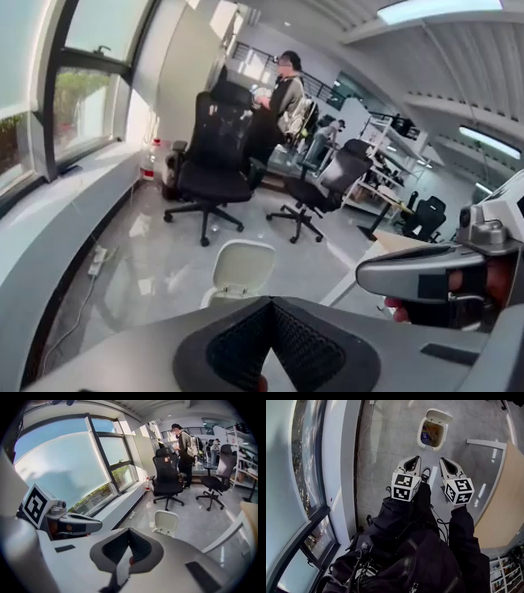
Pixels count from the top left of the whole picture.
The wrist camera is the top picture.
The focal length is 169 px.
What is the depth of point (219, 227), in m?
1.410
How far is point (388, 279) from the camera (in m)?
0.109
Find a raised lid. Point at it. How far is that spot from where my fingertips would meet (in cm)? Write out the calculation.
Where the fingertips would meet: pixel (279, 291), depth: about 11.0 cm
Raised lid: pixel (242, 269), depth: about 54.1 cm
Forward = object depth - fingertip depth = 54.1 - 11.0 = 43.1 cm
Right of the fingertips: about -9.1 cm
Down from the fingertips: about 13.4 cm
Straight-line distance = sqrt(forward^2 + right^2 + down^2) = sqrt(43.1^2 + (-9.1)^2 + 13.4^2) = 46.0 cm
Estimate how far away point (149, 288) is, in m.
0.766
